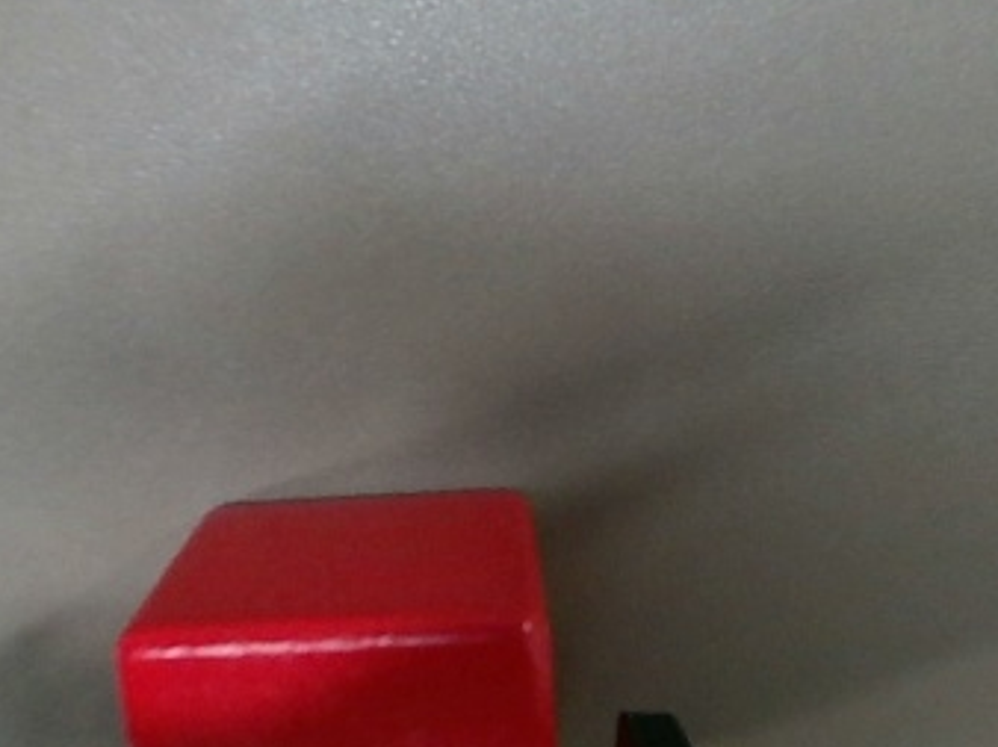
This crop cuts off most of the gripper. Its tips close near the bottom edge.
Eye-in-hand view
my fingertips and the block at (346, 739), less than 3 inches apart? Yes.
